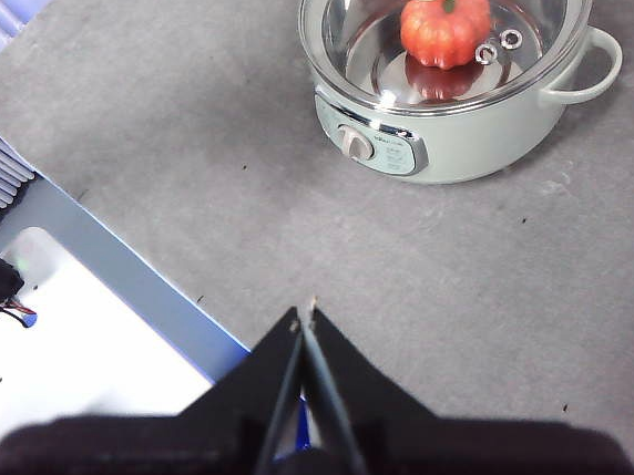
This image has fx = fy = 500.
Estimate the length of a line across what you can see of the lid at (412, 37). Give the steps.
True span ≈ 23.0 cm
Opposite edges: (302, 37), (581, 37)
Span in the image = 581 − 302 = 279 px
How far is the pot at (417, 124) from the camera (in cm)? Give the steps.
True span ≈ 23.9 cm
Opposite edges: (313, 71), (619, 71)
Span in the image = 619 − 313 = 306 px
Distance from the camera = focal length × true span / span in the image = 500 × 23.9 / 306 = 39.1 cm
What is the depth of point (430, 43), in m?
0.466
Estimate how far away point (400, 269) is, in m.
0.485
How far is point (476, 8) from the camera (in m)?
0.454
